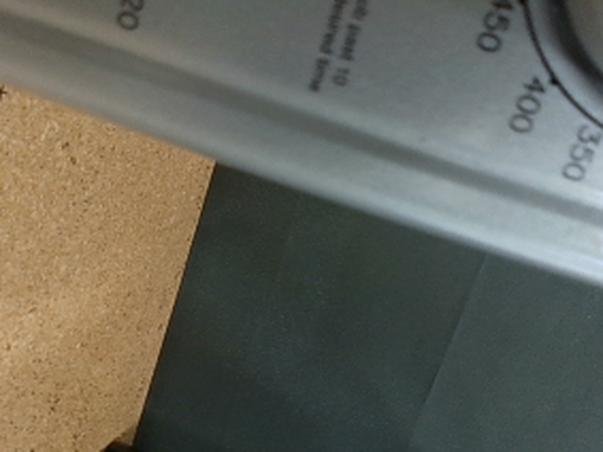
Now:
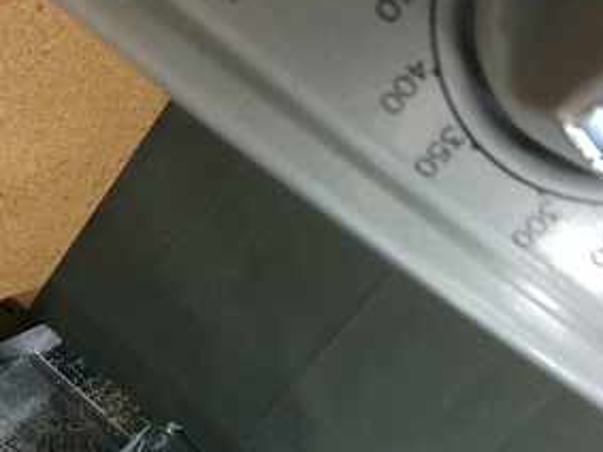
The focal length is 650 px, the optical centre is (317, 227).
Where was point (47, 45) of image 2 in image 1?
[88, 192]
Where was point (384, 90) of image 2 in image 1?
[510, 114]
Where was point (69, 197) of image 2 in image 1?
[141, 326]
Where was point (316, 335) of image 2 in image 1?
[416, 381]
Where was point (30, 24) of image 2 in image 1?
[69, 179]
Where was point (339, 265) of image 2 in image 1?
[415, 305]
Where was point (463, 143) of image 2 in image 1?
[602, 137]
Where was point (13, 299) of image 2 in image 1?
[117, 442]
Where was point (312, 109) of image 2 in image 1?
[445, 156]
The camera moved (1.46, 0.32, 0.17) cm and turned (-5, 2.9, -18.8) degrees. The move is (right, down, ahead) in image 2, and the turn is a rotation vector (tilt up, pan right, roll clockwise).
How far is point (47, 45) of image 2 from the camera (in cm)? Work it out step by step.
In image 1: (88, 192)
Lens distortion: small
With the camera's turn undone = (88, 192) rotated by (5, -2.9, 18.8) degrees = (81, 54)
Disparity in x = 81 - 47 = 34 px
Pixels from centre = 81 - 317 = -236 px
Depth = (focal length · move right - pixels from centre · move ahead) / disparity = (650 · 1.46 - (-236) · 0.17) / 34 = (949 - (-40.12)) / 34 = 989.12 / 34 = 29.1 cm
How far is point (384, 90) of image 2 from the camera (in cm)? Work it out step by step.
In image 1: (510, 114)
Lens distortion: small
With the camera's turn undone = (510, 114) rotated by (5, -2.9, 18.8) degrees = (513, 121)
Disparity in x = 513 - 384 = 129 px
Pixels from centre = 513 - 317 = 196 px
Depth = (focal length · move right - pixels from centre · move ahead) / disparity = (650 · 1.46 - 196 · 0.17) / 129 = (949 - 33.32) / 129 = 915.68 / 129 = 7.1 cm
